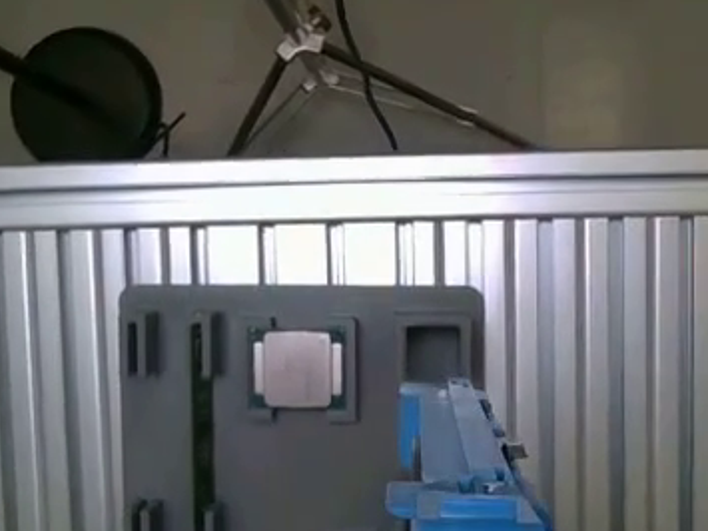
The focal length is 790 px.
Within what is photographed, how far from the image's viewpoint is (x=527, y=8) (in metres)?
1.239

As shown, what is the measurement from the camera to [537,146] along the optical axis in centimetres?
123.3

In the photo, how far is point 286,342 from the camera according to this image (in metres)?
0.433

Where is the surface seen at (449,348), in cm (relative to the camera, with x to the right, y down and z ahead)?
(5.4, 4.6, 43.7)

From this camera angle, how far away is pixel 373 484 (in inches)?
17.27

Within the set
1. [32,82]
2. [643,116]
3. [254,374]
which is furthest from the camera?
[643,116]

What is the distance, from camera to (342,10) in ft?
4.049

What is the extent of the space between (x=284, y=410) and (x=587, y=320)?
0.587 feet

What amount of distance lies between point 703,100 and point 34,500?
112.6 cm

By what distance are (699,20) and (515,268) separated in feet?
3.197

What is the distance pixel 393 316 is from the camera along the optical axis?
17.22 inches

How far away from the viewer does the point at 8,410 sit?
464 mm

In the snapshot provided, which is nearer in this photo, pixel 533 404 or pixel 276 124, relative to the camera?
pixel 533 404

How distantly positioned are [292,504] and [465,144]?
33.47 inches

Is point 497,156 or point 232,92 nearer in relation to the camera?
point 497,156

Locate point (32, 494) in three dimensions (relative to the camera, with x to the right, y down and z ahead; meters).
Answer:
(-0.187, 0.133, 0.459)

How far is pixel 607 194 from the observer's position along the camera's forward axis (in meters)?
0.444
